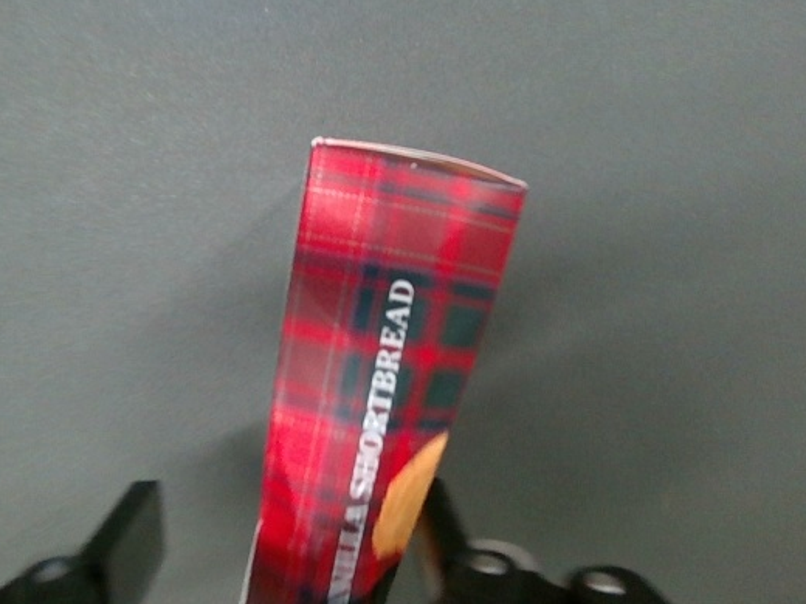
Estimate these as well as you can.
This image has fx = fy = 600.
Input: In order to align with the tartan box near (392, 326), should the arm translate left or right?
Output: right
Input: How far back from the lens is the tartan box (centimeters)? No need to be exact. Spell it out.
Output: twelve centimetres
